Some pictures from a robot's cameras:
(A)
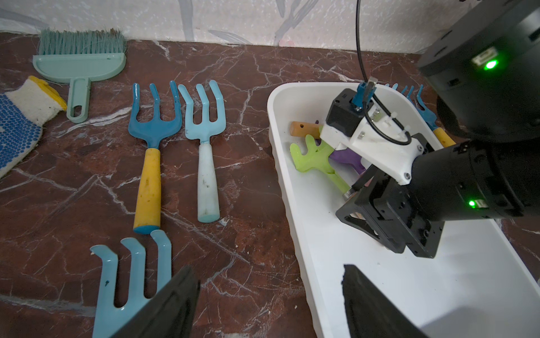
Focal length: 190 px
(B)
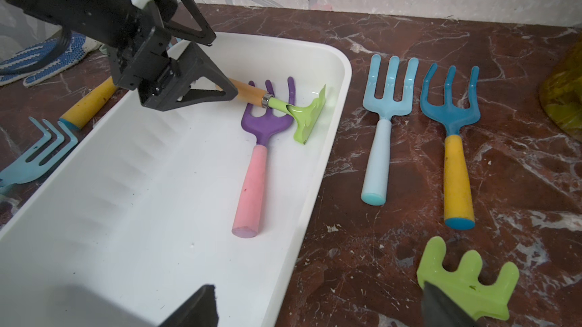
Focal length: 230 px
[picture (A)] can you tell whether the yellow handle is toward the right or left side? Left
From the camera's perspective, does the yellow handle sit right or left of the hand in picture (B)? Right
